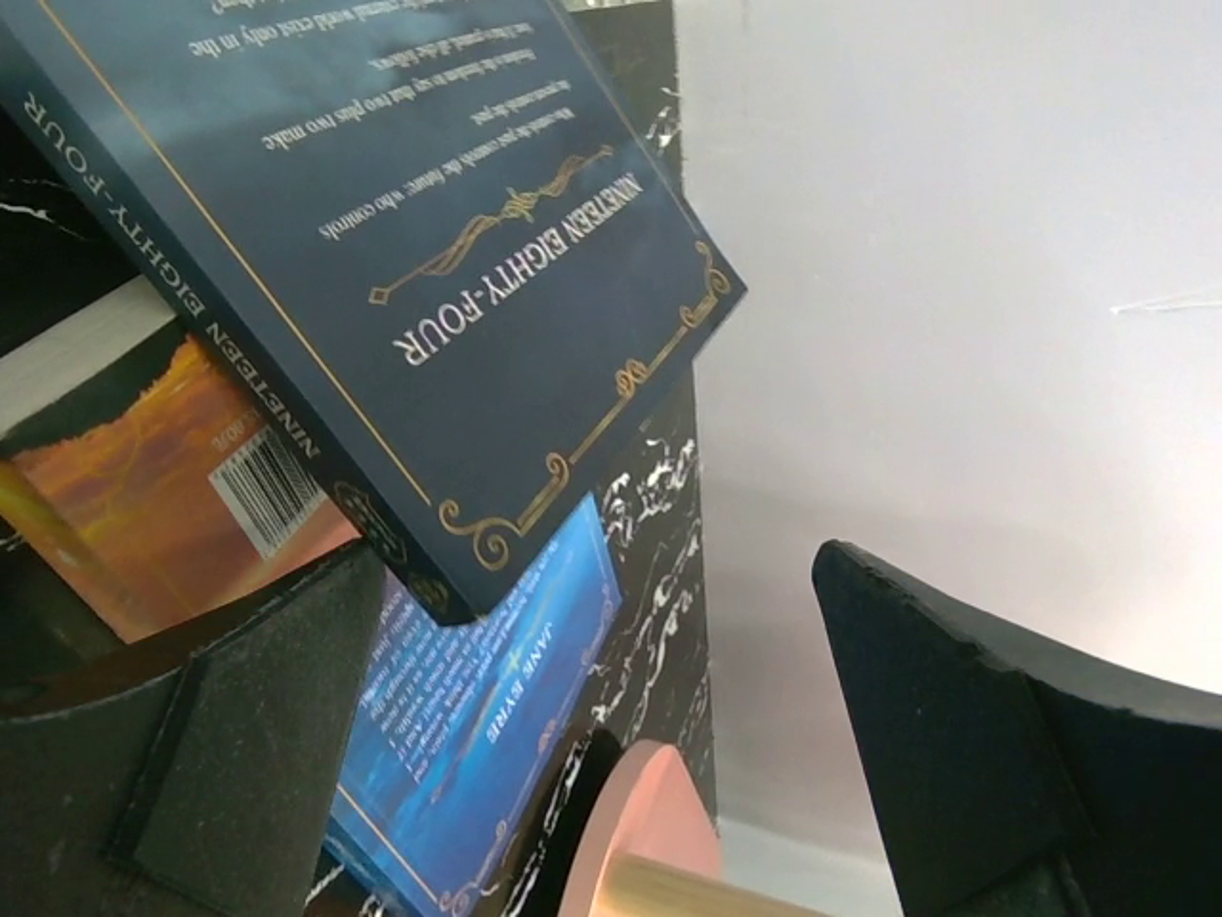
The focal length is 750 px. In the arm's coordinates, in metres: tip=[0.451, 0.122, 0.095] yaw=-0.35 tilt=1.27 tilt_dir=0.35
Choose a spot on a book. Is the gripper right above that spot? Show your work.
Book: at (401, 205)
Spot straight below the gripper: (545, 553)
Offset right in the picture ≈ -0.005 m
Offset up in the picture ≈ 0.069 m
Picture right, in the arm's axes = (cos(yaw), sin(yaw)) = (cos(-0.35), sin(-0.35)) = (0.939, -0.343)
Picture up, in the arm's axes = (-sin(yaw), cos(yaw)) = (0.343, 0.939)
Move = offset right * picture right + offset up * picture up = -0.005 * (0.939, -0.343) + 0.069 * (0.343, 0.939) = (0.019, 0.067) m
Target = tip + move = (0.451, 0.122) + (0.019, 0.067) = (0.470, 0.189) m
Length of the move = sqrt(0.019^2 + 0.067^2) = 0.070 m
Lined up (within 0.02 m)? 0.070 >= 0.02, so no
